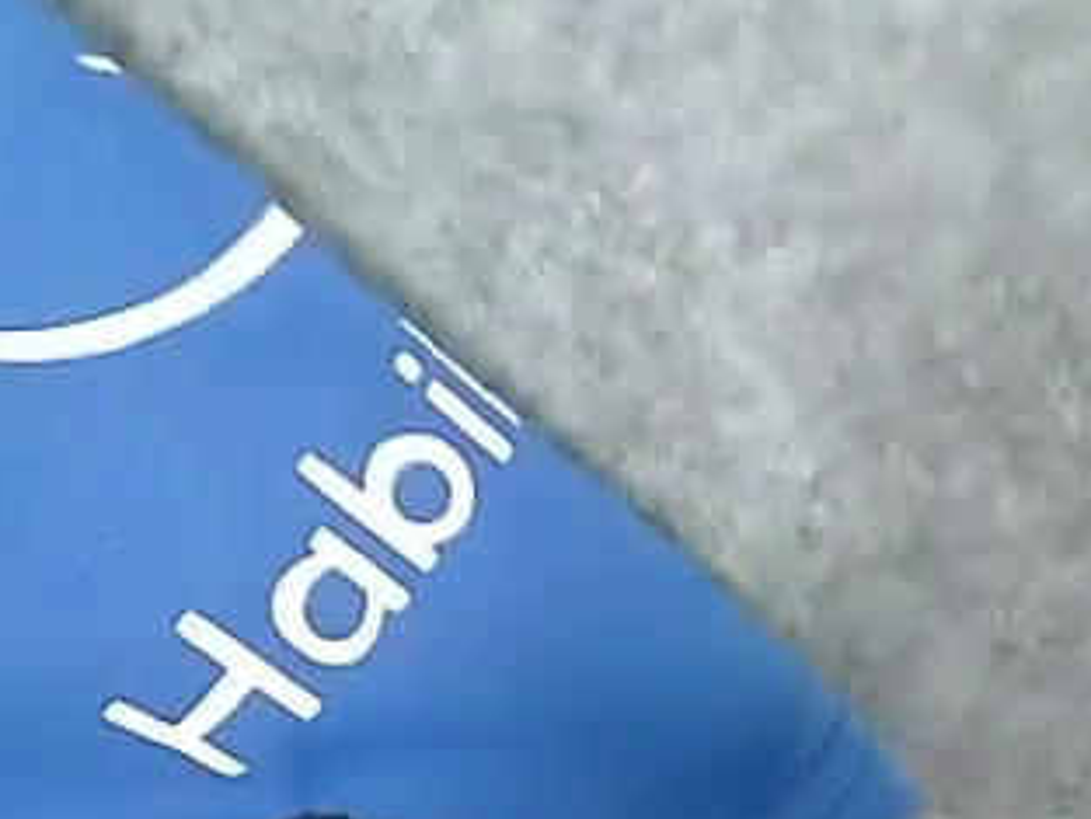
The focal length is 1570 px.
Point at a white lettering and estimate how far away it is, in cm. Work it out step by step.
Position in the image: (311, 594)
Edges: (287, 569), (378, 640)
Span in pixels = sqrt((378 - 287)^2 + (640 - 569)^2) = 115 px
True span ≈ 1.5 cm
Depth = focal length * true span / span in pixels = 1570 * 1.5 / 115 = 20.5 cm
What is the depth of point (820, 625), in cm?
21.5
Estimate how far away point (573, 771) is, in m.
0.21
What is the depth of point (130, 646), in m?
0.19
